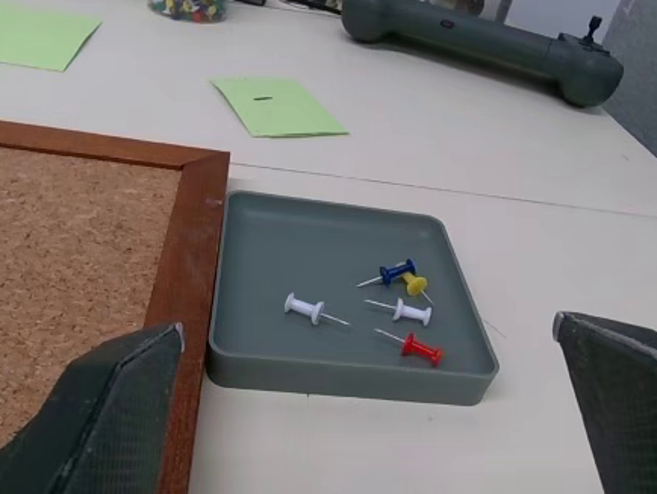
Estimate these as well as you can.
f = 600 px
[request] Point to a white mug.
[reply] No white mug in view.
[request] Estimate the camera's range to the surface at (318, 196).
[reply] 28.9 centimeters.
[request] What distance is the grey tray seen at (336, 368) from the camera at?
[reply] 18.0 centimeters.
